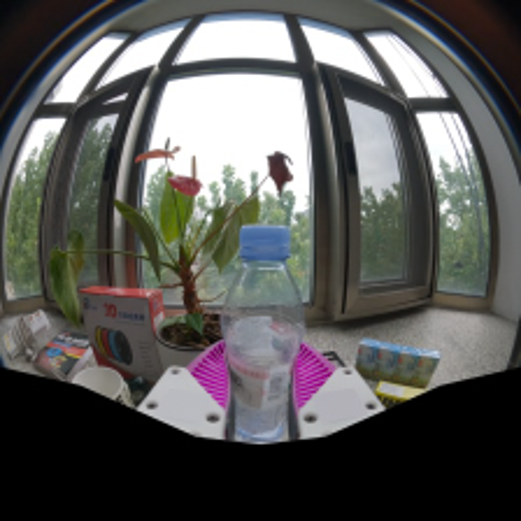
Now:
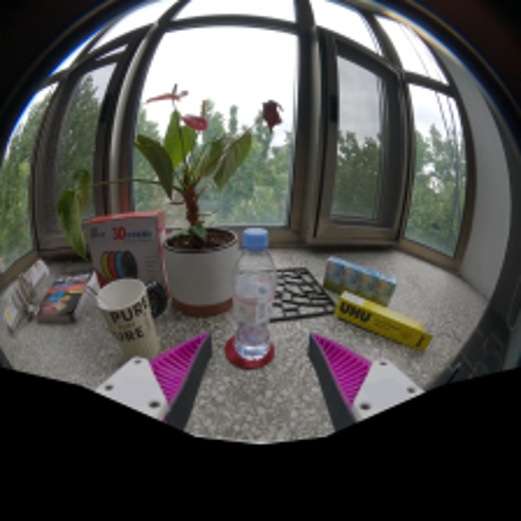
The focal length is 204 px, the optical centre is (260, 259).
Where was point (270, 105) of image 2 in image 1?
[277, 158]
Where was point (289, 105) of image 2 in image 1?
[303, 162]
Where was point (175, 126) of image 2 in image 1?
[170, 190]
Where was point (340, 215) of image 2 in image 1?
[370, 281]
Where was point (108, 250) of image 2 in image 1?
[100, 325]
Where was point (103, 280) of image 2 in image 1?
[98, 355]
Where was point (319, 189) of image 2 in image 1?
[345, 256]
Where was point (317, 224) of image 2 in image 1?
[345, 297]
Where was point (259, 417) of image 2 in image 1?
out of view
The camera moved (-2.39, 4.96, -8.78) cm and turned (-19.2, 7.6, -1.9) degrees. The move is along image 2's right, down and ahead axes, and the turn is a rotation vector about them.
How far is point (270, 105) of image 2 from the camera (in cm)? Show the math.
Same point in image 1: (277, 158)
Lens distortion: too large to triangulate
Depth by eye ≈ 33.2 cm
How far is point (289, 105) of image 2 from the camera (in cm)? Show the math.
Same point in image 1: (303, 162)
Lens distortion: too large to triangulate
Depth by eye ≈ 62.9 cm
